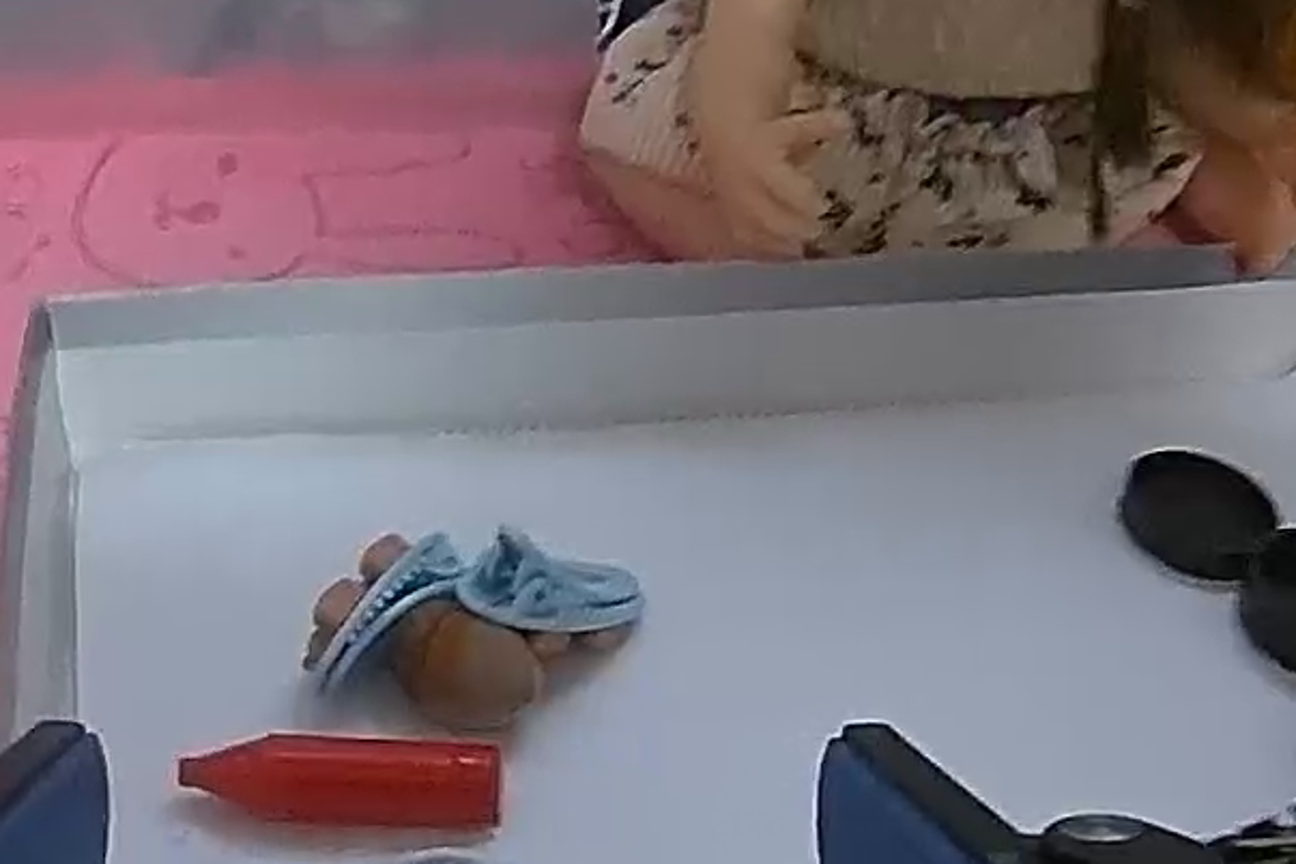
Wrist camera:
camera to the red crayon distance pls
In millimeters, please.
222
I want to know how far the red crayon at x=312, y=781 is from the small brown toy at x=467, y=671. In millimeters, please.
30
